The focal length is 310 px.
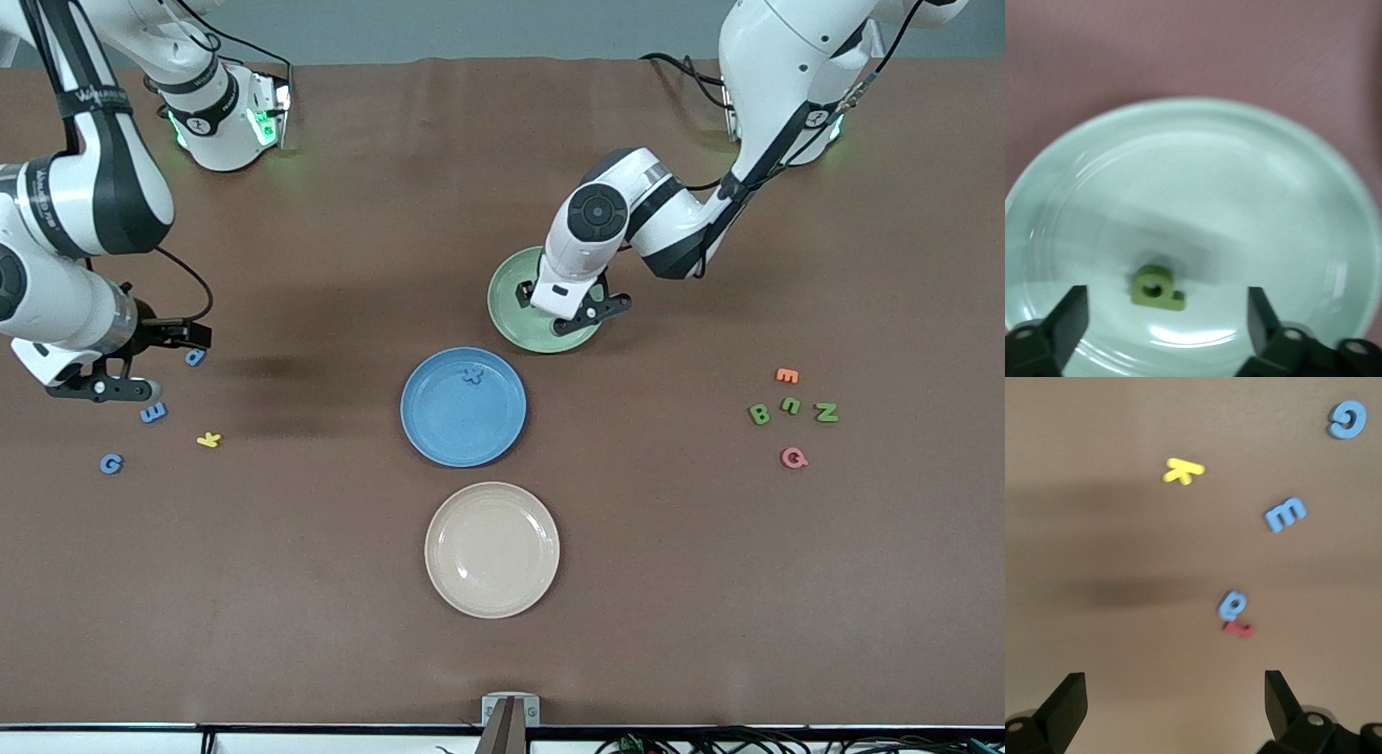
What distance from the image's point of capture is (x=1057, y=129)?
149 mm

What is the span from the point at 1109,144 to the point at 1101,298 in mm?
97

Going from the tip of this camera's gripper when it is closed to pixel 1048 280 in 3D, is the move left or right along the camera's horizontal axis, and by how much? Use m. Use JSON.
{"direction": "left", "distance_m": 0.068}

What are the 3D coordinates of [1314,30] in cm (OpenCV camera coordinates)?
(5.4, -7.0, 13.7)

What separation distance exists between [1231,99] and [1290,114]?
0.030 m

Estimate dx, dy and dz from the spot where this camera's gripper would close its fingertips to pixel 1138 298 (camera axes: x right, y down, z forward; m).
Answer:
(-0.017, -0.002, 0.006)

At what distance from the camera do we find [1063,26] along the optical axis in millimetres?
133

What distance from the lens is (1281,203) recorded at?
16.1 centimetres

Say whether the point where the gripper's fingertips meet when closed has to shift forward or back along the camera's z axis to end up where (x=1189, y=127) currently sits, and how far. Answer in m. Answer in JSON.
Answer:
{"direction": "back", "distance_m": 0.022}

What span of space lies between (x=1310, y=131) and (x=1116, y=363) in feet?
0.606

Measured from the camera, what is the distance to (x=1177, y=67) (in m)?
0.141

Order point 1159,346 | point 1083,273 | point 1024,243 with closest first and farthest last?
point 1024,243 → point 1083,273 → point 1159,346

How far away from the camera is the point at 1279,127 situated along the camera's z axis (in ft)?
0.411

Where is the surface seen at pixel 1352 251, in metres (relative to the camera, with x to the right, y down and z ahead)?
(0.084, 0.033, 0.161)

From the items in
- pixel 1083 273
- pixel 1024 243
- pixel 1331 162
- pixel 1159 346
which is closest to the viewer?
pixel 1331 162

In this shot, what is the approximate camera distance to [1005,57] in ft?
0.449

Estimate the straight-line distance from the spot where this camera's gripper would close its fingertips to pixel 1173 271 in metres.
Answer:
0.020

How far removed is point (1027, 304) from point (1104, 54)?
0.137m

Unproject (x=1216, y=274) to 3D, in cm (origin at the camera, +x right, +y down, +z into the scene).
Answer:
(1.3, 5.1, 17.7)

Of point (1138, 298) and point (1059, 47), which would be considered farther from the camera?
point (1138, 298)

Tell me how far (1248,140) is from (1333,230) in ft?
0.226

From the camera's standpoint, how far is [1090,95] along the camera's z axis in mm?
144

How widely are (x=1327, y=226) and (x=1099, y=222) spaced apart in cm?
12.3

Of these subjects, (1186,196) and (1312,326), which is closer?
(1186,196)

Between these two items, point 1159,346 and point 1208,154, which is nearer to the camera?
point 1208,154

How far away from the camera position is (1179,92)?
0.474 feet

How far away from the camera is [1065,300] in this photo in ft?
0.436
